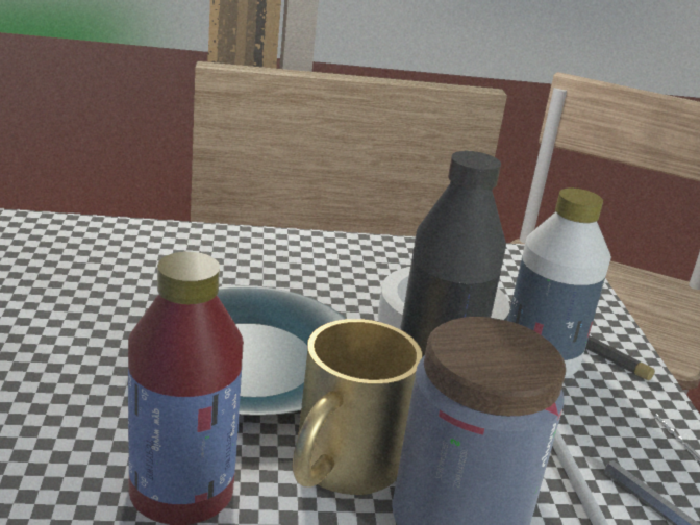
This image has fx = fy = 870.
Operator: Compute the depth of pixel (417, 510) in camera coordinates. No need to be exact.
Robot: 457 mm
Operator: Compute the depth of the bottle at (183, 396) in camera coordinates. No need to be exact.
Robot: 428 mm
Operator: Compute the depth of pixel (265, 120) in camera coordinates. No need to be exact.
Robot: 2050 mm
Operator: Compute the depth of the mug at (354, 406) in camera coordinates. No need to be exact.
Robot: 474 mm
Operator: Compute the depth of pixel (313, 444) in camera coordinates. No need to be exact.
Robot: 454 mm
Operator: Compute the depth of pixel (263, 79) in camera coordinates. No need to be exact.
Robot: 2004 mm
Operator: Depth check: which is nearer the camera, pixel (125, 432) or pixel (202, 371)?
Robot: Pixel (202, 371)
